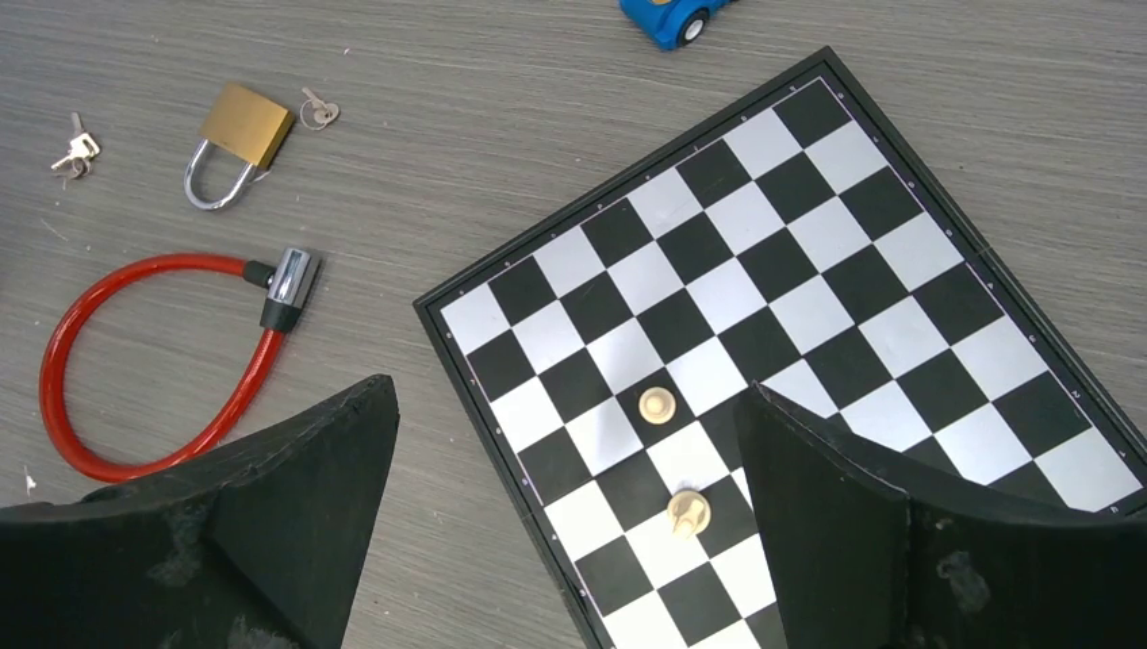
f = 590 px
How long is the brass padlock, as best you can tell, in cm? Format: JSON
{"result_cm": 10.2}
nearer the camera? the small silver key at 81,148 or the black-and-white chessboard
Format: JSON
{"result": "black-and-white chessboard"}
